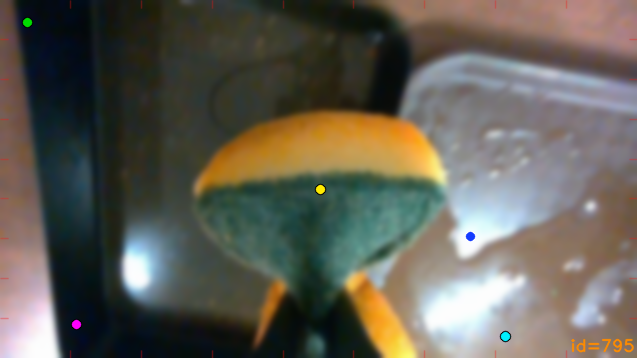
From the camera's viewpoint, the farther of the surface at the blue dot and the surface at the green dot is the surface at the blue dot.
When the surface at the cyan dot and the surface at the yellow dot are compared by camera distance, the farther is the surface at the cyan dot.
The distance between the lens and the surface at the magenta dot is 23.0 cm.
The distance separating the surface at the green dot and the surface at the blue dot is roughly 29.3 cm.
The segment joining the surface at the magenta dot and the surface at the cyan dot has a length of 33.4 cm.
